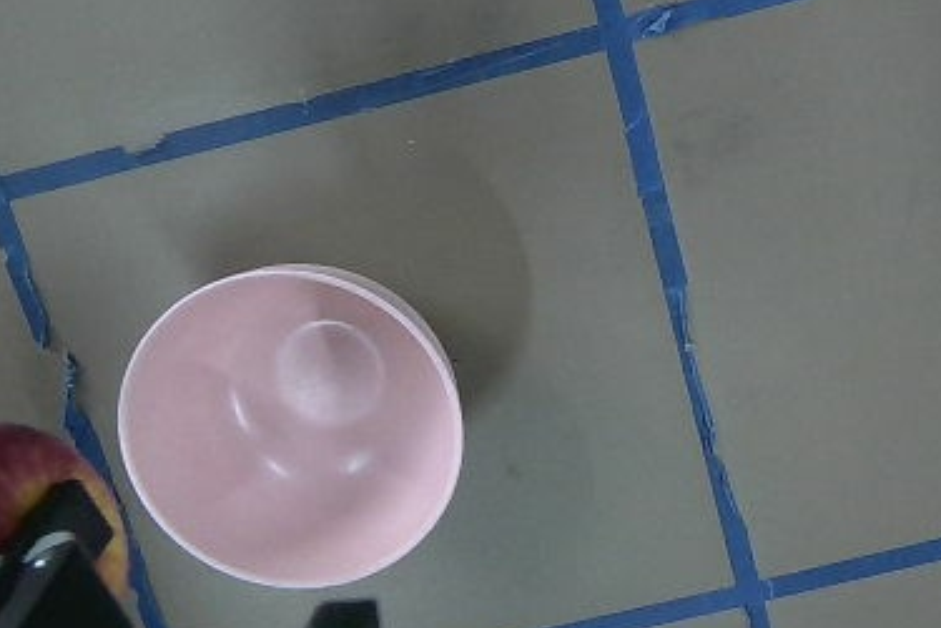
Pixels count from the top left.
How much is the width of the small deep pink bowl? roughly 11.8 centimeters
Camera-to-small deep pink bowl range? roughly 46.3 centimeters
